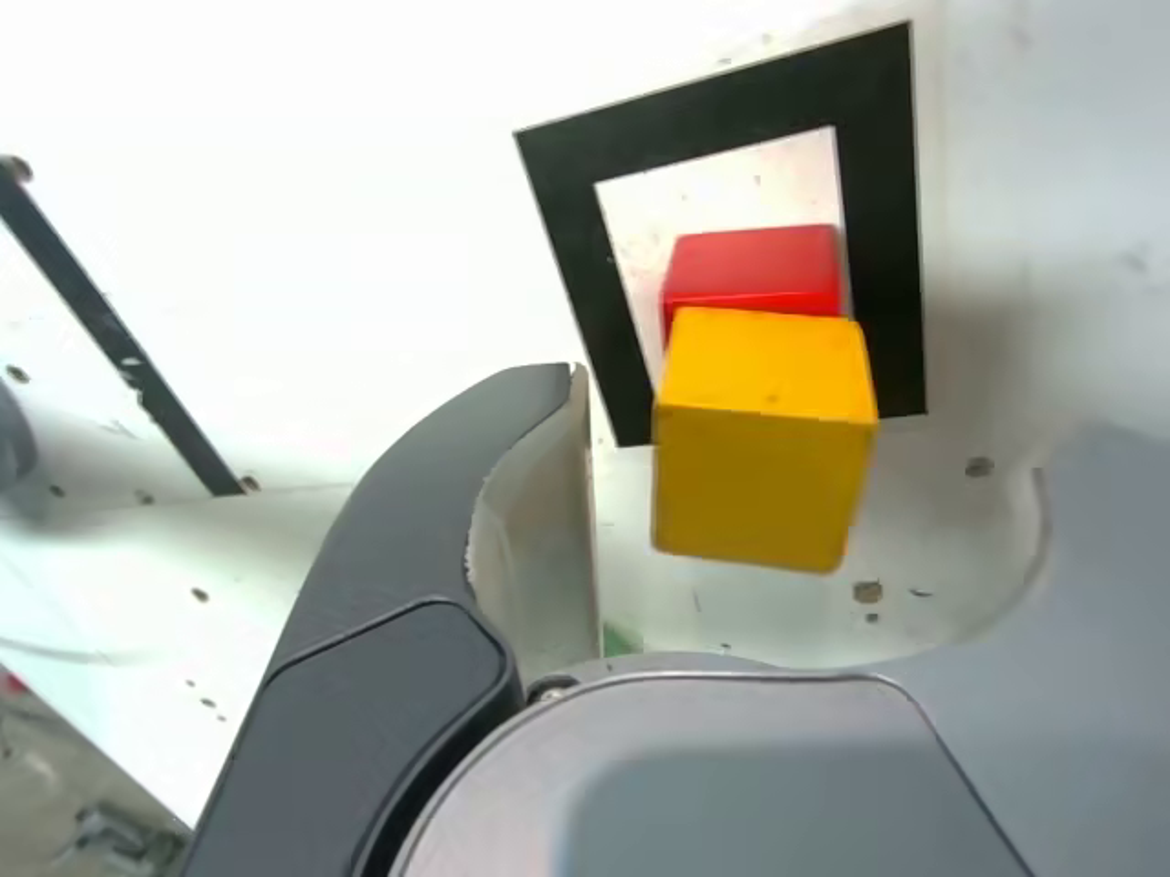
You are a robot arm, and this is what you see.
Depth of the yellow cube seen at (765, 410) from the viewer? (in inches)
It's roughly 5.3 in from the lens.
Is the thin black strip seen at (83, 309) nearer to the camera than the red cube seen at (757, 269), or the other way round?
The red cube is in front.
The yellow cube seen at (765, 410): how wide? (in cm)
Around 4.0 cm across.
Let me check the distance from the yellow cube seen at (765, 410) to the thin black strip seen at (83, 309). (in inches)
That's roughly 10.2 in.
